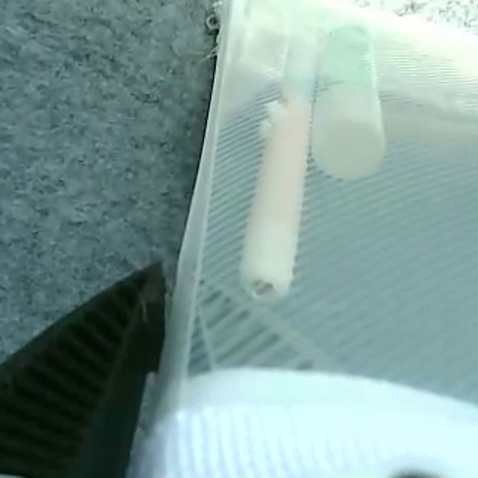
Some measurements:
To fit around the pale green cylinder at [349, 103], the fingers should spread 0.018 m.
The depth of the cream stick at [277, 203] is 0.168 m.
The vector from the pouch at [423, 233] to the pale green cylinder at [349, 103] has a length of 0.040 m.
